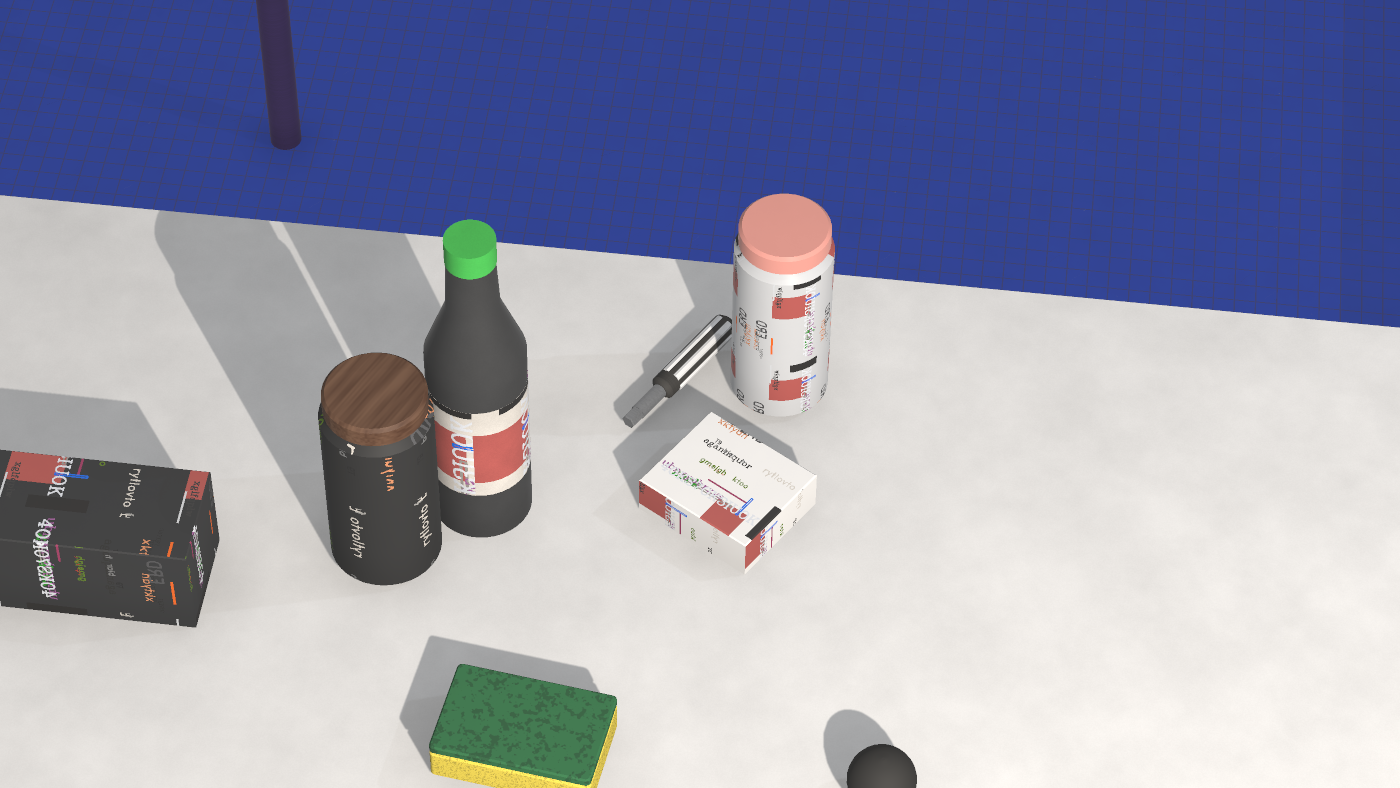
<question>I'm wondering how far the bottle at pixel (x=478, y=392) is from the surface at (x=534, y=239). [centimetres] Reply in plain English.</question>
<answer>About 120 centimetres.</answer>
<question>Which sits further from the lens, the bottle at pixel (x=478, y=392) or the surface at (x=534, y=239)? Reply in plain English.</question>
<answer>Farther: the surface at (x=534, y=239)</answer>
<question>Tell me the distance from the camera to the jar at pixel (x=782, y=305). [centimetres] Reply in plain English.</question>
<answer>Around 228 centimetres.</answer>
<question>Which of the box at pixel (x=727, y=492) and the surface at (x=870, y=271) is at the front, depth-wise? Reply in plain English.</question>
<answer>The closer one is the box at pixel (x=727, y=492).</answer>
<question>The box at pixel (x=727, y=492) from the jar at pixel (x=782, y=305), distance? [centimetres] Reply in plain English.</question>
<answer>12 centimetres</answer>
<question>Is the surface at (x=764, y=510) more in the foreground than the surface at (x=109, y=69)? Reply YES or NO.</question>
<answer>YES.</answer>
<question>Depth comparison between the surface at (x=501, y=227) and the surface at (x=299, y=773): which is farther? Reply in plain English.</question>
<answer>The farther one is the surface at (x=501, y=227).</answer>
